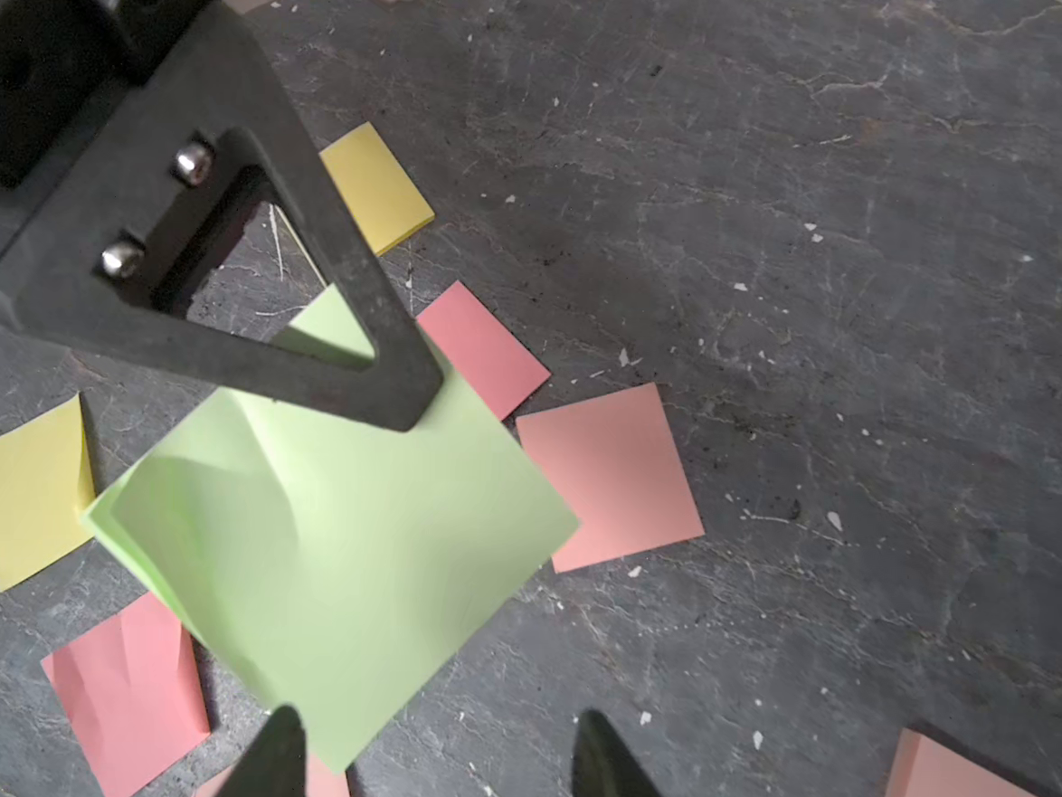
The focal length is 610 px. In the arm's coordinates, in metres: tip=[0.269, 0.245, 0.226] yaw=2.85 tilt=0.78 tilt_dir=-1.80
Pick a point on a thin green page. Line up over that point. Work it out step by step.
Thin green page: at (335, 543)
Going straight down, the gripper lands at: (475, 644)
Offset right in the image ≈ -0.027 m
Offset up in the image ≈ 0.030 m
Image right, in the arm's axes = (cos(yaw), sin(yaw)) = (cos(2.85), sin(2.85)) = (-0.958, 0.287)
Image up, in the arm's axes = (-sin(yaw), cos(yaw)) = (-0.287, -0.958)
Move = offset right × image right + offset up × image up = -0.027 × (-0.958, 0.287) + 0.030 × (-0.287, -0.958) = (0.017, -0.036) m
Target = tip + move = (0.269, 0.245) + (0.017, -0.036) = (0.286, 0.209) m
Length of the move = √(0.017² + (-0.036)²) = 0.040 m
Lined up before moving (within 0.02 m)? 0.040 ≥ 0.02, so no
